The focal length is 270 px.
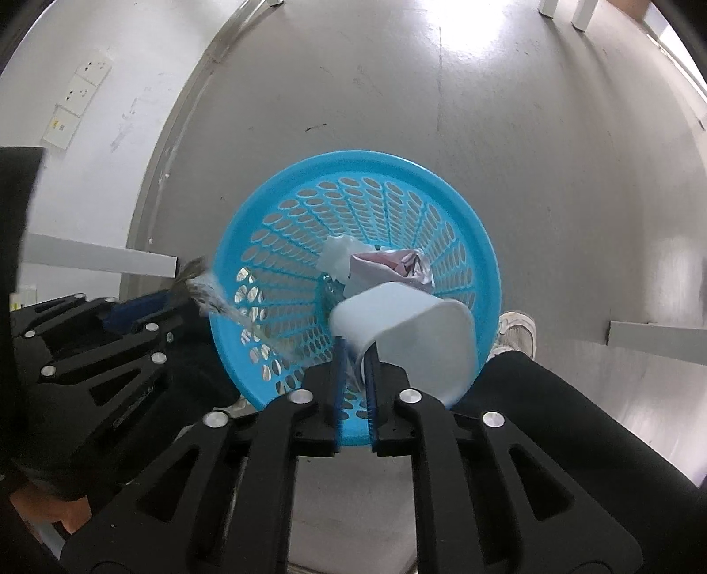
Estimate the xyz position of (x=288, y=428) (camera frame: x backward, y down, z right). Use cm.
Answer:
(-6.5, 4.1, -1.7)

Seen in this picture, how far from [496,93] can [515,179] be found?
0.740 feet

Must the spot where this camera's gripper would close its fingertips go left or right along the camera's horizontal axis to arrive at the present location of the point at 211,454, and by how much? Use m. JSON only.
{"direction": "left", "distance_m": 0.037}

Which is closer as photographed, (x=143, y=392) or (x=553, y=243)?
(x=143, y=392)

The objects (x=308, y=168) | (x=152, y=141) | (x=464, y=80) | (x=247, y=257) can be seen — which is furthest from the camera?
(x=152, y=141)

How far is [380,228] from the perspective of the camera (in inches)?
14.84

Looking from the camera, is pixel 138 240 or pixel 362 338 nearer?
pixel 362 338

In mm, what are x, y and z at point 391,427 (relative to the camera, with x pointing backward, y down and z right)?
(-71, 43, 12)

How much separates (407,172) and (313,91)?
49.3 cm

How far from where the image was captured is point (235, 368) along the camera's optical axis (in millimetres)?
241

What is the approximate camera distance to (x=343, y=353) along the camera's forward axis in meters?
0.11

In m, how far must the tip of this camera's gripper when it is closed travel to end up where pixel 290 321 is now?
0.27

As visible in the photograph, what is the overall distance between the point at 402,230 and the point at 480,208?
0.643 feet

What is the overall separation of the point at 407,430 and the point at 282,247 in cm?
29.0

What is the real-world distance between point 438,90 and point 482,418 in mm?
627

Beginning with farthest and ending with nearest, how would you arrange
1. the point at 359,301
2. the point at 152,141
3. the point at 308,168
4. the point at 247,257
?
the point at 152,141 > the point at 247,257 > the point at 308,168 > the point at 359,301

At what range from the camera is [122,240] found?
527 millimetres

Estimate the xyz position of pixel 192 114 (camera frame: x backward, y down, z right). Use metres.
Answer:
(-0.619, -0.513, -0.492)

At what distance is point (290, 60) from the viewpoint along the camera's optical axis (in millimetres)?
558

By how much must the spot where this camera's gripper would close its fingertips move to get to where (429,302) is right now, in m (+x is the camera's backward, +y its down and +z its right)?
(0.006, -0.026, 0.036)

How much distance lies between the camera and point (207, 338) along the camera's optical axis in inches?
13.36

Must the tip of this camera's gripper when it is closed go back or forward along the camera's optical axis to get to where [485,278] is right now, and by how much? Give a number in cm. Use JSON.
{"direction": "forward", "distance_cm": 7.4}

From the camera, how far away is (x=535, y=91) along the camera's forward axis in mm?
413

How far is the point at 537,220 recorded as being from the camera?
41.1cm

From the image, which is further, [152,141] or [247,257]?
[152,141]

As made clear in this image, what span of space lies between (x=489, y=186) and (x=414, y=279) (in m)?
0.26

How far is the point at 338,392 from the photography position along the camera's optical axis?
3.39 inches
